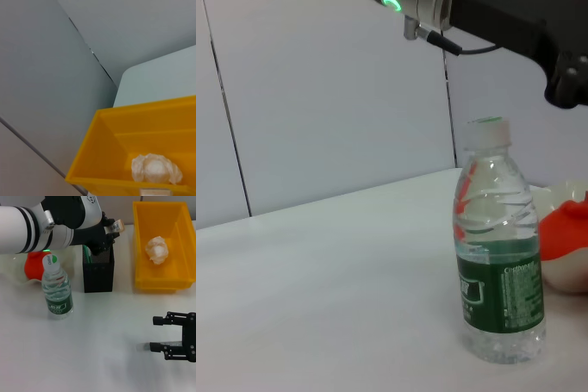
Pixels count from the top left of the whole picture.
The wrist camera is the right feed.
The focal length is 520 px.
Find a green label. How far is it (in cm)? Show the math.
Position in the image: (502, 299)
Endpoints: (461, 295), (542, 291)
Size in pixels = √((542 - 461)² + (295 - 291)²) = 81 px
Actual size ≈ 5.8 cm
Distance from the camera = focal length · actual size / size in pixels = 520 · 5.8 / 81 = 37.2 cm
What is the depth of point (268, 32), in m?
0.854
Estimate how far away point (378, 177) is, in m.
0.968
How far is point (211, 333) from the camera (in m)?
0.508
